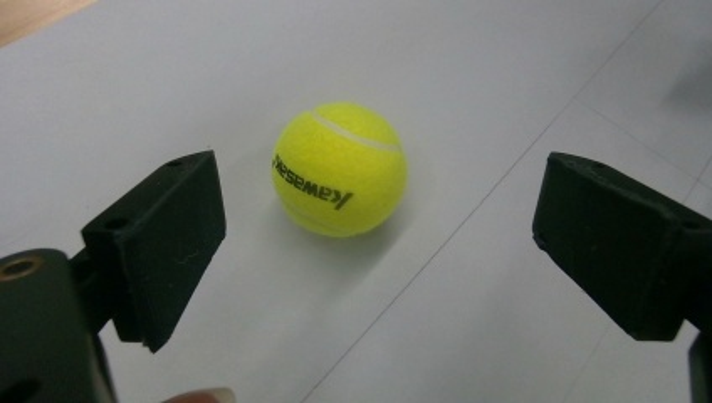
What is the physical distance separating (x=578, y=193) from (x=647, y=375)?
17.1 cm

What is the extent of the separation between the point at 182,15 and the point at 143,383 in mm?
242

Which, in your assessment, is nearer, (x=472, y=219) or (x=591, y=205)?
(x=591, y=205)

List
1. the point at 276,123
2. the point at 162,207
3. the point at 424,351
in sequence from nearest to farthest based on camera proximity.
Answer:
the point at 162,207 → the point at 424,351 → the point at 276,123

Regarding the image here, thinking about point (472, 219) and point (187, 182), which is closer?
point (187, 182)

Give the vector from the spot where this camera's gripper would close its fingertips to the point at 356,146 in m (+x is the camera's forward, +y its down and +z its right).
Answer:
(0.047, -0.019, -0.004)

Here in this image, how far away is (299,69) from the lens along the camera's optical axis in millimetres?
250

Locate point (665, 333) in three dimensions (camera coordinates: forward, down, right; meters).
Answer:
(0.069, 0.025, 0.059)

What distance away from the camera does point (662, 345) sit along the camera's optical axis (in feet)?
0.63

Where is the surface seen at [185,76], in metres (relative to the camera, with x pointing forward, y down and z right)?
(0.242, -0.084, -0.114)

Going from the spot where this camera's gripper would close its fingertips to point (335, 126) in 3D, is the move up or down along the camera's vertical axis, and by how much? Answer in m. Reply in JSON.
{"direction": "up", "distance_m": 0.028}

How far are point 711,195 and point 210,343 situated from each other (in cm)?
31.3

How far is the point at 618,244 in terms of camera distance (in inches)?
2.83

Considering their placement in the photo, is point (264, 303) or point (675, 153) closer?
point (264, 303)

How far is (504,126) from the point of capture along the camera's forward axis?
0.24m

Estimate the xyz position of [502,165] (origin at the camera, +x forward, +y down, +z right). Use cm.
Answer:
(23.1, -2.3, 9.3)

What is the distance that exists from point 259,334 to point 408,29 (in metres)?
0.23

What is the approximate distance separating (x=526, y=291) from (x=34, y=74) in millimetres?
332

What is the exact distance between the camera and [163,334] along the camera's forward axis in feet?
0.23

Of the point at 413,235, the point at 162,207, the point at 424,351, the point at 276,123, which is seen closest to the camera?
the point at 162,207

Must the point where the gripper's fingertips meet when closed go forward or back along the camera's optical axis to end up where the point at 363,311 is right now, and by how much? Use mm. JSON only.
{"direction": "forward", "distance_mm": 80}

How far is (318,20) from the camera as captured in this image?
0.888ft

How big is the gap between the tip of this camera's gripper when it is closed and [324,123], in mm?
61

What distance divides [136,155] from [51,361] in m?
0.20

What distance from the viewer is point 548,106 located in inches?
10.00

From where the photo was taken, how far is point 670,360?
7.46 inches

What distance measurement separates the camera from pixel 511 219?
21.6 centimetres
